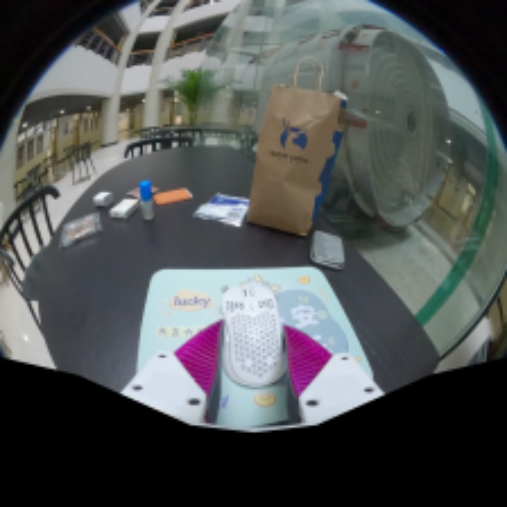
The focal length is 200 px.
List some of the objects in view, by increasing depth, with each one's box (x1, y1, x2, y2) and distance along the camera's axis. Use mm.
light green mouse pad: [138, 267, 373, 428]; 232 mm
brown paper bag: [247, 59, 346, 235]; 283 mm
blue capped bottle: [140, 181, 154, 220]; 336 mm
gray smartphone: [310, 231, 344, 269]; 348 mm
small white box: [109, 199, 138, 220]; 379 mm
small white box: [93, 192, 113, 206]; 395 mm
clear plastic packet: [192, 195, 249, 226]; 436 mm
orange card: [154, 188, 192, 206]; 461 mm

